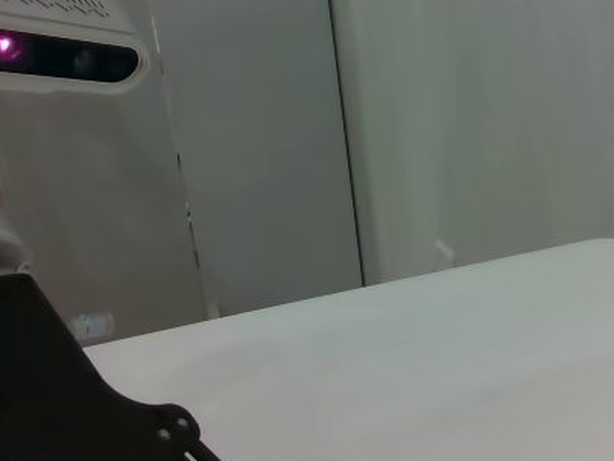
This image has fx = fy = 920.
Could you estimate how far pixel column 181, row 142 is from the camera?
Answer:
The depth is 2.09 m.
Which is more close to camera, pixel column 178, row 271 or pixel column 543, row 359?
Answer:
Should be pixel column 543, row 359.
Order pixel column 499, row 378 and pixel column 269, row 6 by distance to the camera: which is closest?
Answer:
It looks like pixel column 499, row 378 is nearer.
